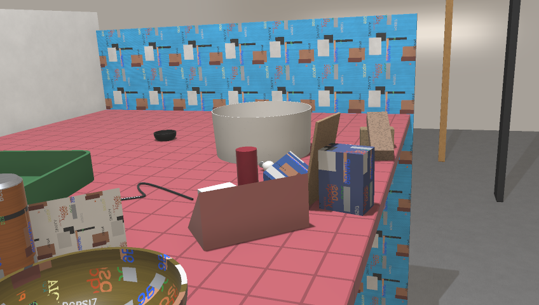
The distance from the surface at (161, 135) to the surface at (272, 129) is 390 mm.
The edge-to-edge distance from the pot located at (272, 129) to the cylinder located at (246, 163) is 142 mm.
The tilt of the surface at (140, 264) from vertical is 13 deg.
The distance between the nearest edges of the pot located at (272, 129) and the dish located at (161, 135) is 180 mm.
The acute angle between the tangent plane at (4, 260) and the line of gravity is 0 deg.
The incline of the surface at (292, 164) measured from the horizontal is 38 deg.
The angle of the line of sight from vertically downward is 75 deg.
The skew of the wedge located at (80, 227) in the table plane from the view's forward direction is 27 deg.
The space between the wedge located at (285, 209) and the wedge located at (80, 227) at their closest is 89 mm.
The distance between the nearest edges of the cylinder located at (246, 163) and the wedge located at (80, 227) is 216 mm.
